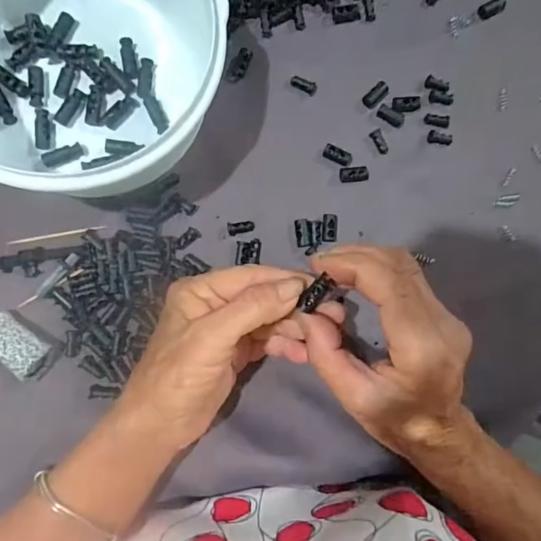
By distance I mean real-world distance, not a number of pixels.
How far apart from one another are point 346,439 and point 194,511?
0.100m

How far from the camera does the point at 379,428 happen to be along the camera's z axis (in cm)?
23.5

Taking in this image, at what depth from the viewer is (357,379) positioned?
0.232 metres

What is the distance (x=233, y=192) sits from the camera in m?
0.307

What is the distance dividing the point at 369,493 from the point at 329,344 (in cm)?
10.2

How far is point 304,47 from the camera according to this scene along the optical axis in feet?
1.043

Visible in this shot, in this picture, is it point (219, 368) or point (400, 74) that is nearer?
point (219, 368)

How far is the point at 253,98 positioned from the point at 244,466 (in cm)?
24.2

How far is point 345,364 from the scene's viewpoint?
0.771 ft

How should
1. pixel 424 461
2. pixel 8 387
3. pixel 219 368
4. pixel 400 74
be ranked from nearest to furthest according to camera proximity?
pixel 219 368 < pixel 424 461 < pixel 8 387 < pixel 400 74

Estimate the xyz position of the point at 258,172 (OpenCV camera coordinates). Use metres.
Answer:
(-0.008, -0.067, 0.309)

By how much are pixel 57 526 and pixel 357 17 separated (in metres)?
0.361

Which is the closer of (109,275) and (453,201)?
(109,275)

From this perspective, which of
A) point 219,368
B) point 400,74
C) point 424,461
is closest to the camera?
point 219,368

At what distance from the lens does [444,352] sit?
208 millimetres

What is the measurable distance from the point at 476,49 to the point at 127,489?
36.5 centimetres

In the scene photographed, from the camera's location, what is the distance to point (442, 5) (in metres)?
0.327

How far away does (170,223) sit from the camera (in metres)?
0.298

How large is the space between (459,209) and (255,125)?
0.157 metres

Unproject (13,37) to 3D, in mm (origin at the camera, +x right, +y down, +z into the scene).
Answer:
(-163, -148, 288)

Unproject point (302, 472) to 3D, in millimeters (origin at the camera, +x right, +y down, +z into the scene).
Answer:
(20, 126, 283)

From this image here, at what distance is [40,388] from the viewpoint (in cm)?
28.4

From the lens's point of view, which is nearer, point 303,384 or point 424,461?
point 424,461
